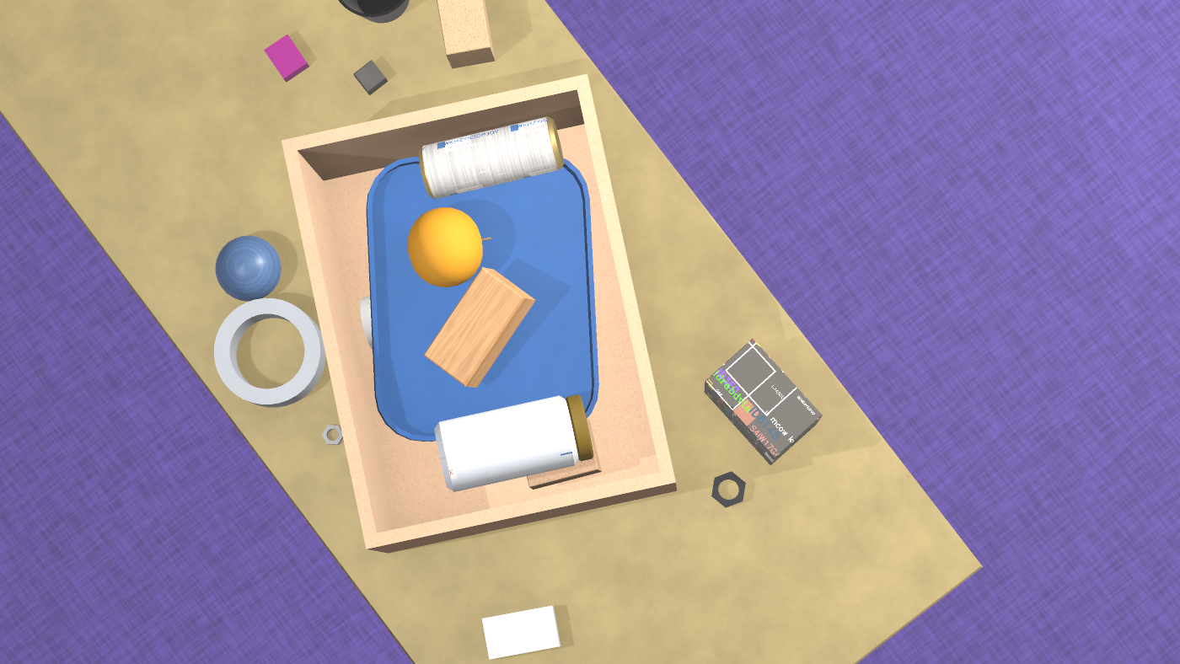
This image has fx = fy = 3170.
Q: If I'm looking through this camera, how far away is the can near [490, 157] in m? Roughly is fine. Use a full sentence.
A: In camera coordinates, the can near [490, 157] has a depth of 3.0 m.
Q: Please tell me the depth of the nut near [738, 482] as seen from the camera. Measure in m. Roughly is fine. Use a full sentence.
A: From the viewpoint of this photo, the nut near [738, 482] is 3.2 m away.
Q: Range to pixel [580, 72] in m? Roughly is fine. Use a full sentence.
A: From the viewpoint of this photo, pixel [580, 72] is 3.3 m away.
Q: What's the depth to the block near [479, 327] in m? Roughly is fine. Use a full sentence.
A: Seen from the camera, the block near [479, 327] lies at a depth of 3.1 m.
Q: Please compute the straight-line distance between pixel [775, 416] and pixel [261, 475]. Measure in m. Roughly is fine. Use a full sentence.
A: The Euclidean distance from pixel [775, 416] to pixel [261, 475] measures 1.1 m.
Q: What's the range from the camera to pixel [635, 106] in m? Roughly is fine. Use a full sentence.
A: The distance between the lens and pixel [635, 106] is 4.0 m.
Q: Which is farther away in this picture, pixel [775, 416] or pixel [174, 553]? Use a full sentence.
A: Measured from the camera, the farther of pixel [775, 416] and pixel [174, 553] is pixel [174, 553].
Q: Let me check the distance from the nut near [738, 482] to the block near [479, 327]. Measure in m. Roughly is fine. Use a full sentence.
A: As the crow flies, the nut near [738, 482] to the block near [479, 327] is 0.3 m.
